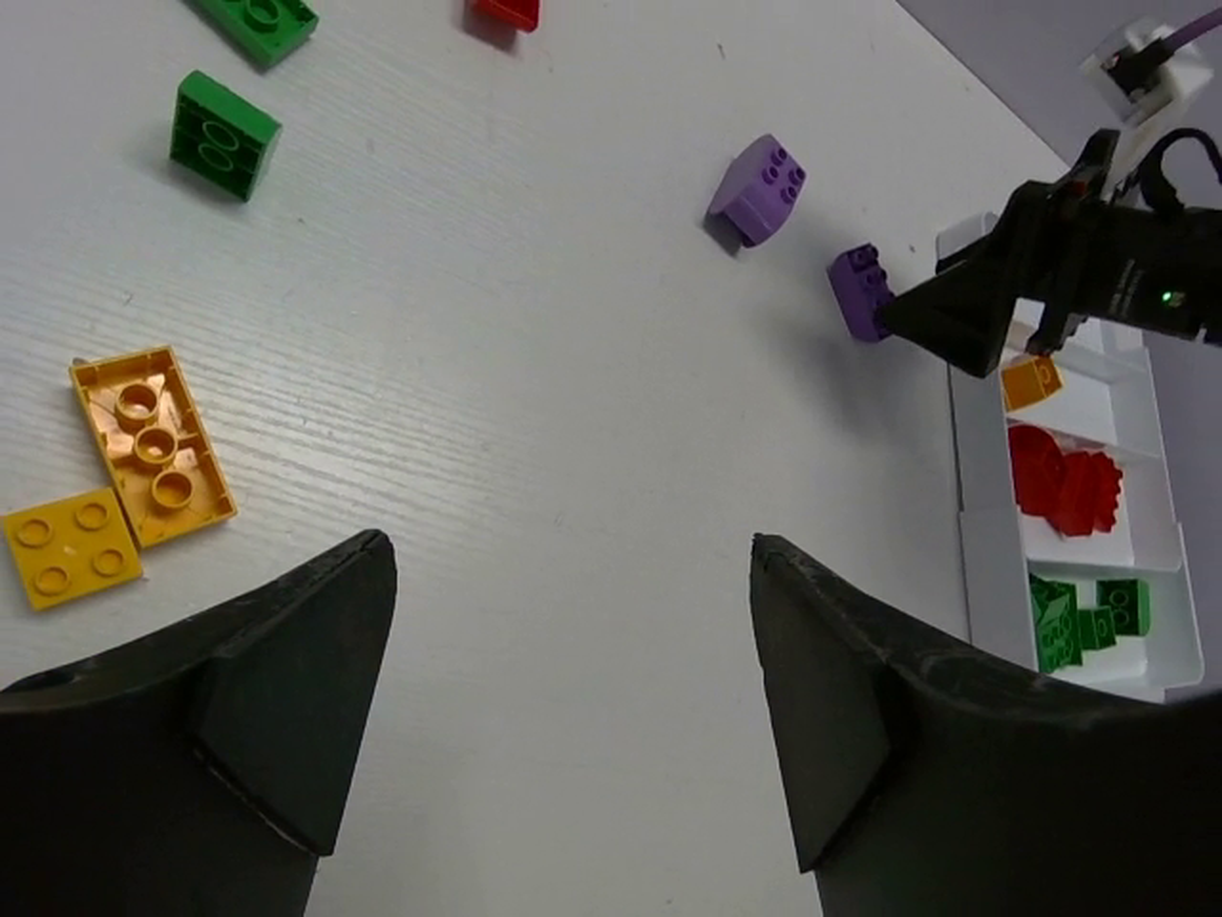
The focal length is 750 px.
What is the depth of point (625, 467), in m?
0.384
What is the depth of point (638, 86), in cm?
43.1
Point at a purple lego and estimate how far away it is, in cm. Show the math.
Pixel: (760, 186)
Edge pixels: (731, 223), (790, 157)
Apparent span = sqrt((790 - 731)^2 + (223 - 157)^2) = 89 px
Actual span ≈ 5.2 cm
Distance = focal length * actual span / apparent span = 750 * 5.2 / 89 = 43.8 cm
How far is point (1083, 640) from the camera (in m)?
0.574
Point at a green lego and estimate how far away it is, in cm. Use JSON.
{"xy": [222, 134], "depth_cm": 27.1}
